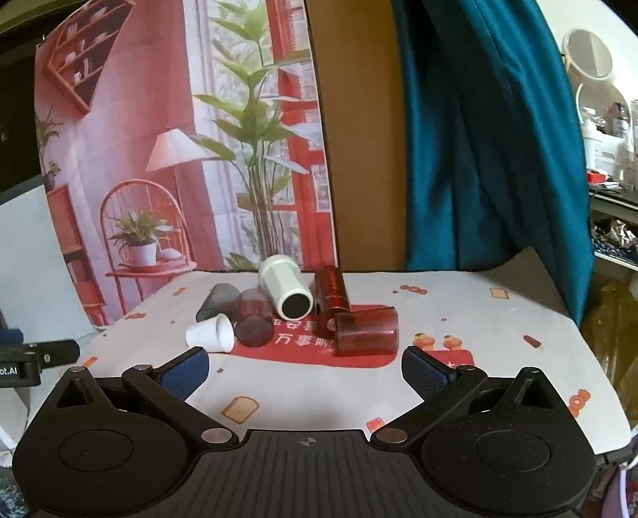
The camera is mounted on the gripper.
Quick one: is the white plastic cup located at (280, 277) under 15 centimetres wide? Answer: yes
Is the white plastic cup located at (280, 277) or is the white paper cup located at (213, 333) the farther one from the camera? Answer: the white plastic cup
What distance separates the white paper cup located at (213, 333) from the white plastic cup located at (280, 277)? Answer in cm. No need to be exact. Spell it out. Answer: sixteen centimetres
